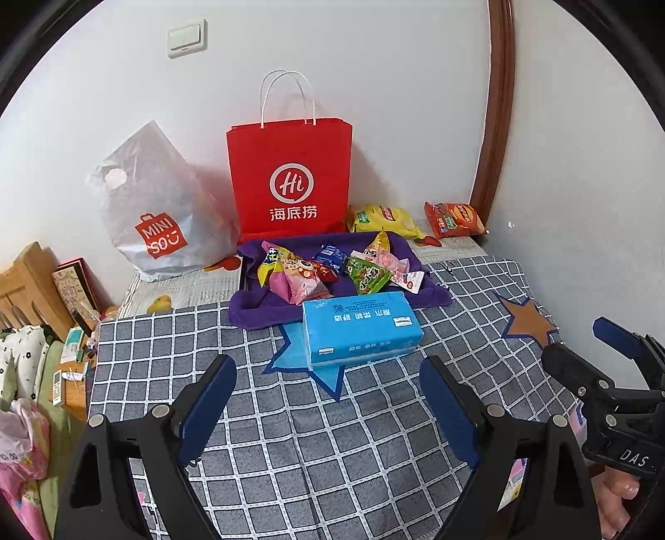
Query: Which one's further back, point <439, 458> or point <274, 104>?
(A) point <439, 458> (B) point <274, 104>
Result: (B)
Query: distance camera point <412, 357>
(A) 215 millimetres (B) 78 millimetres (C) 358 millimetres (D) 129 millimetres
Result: (C)
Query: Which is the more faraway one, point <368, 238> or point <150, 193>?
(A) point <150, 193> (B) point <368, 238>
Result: (B)
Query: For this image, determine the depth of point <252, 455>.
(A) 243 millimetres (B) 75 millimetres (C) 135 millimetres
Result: (A)
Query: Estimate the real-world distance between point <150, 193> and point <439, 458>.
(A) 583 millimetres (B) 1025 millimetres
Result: (A)
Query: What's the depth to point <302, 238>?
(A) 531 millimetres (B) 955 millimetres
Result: (A)
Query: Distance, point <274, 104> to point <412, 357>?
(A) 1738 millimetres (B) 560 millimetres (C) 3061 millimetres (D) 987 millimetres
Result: (B)
